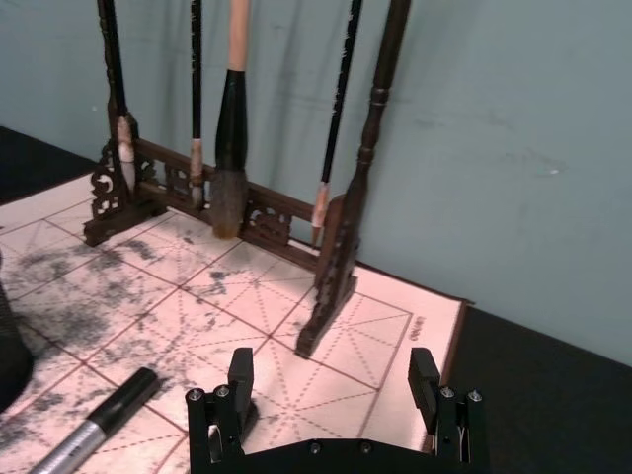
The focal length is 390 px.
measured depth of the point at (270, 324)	33.6 centimetres
